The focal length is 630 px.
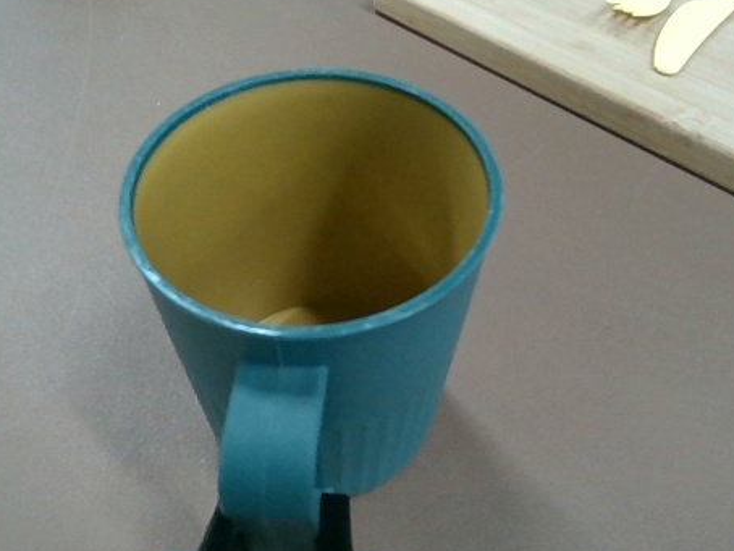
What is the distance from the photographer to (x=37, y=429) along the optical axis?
0.643ft

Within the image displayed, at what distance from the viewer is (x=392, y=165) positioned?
17.7cm

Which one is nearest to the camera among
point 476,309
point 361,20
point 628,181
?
point 476,309

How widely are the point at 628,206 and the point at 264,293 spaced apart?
16.7 centimetres

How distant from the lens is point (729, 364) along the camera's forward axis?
0.229 meters

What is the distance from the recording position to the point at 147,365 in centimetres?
21.4

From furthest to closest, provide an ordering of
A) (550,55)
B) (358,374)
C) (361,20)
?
(361,20) > (550,55) > (358,374)

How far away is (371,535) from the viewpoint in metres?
0.181

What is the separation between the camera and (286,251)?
202mm

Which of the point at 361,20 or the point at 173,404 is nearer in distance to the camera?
the point at 173,404

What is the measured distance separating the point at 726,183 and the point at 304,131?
0.687ft

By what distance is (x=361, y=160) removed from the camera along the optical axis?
18.0cm

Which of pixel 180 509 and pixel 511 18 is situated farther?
pixel 511 18

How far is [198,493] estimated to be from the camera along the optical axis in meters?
0.186

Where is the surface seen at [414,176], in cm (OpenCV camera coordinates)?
(1.3, -2.7, 17.4)

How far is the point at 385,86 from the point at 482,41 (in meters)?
0.198

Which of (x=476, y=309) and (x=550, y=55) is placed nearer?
(x=476, y=309)

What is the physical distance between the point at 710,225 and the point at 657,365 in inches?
3.27

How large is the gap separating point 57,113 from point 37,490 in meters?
0.197

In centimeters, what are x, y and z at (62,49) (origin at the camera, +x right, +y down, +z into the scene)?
(-16.8, -12.5, 34.2)

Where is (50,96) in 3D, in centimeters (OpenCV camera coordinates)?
(-16.1, -9.2, 31.4)

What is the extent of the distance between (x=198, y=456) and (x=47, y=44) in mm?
271

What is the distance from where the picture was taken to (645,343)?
9.17 inches
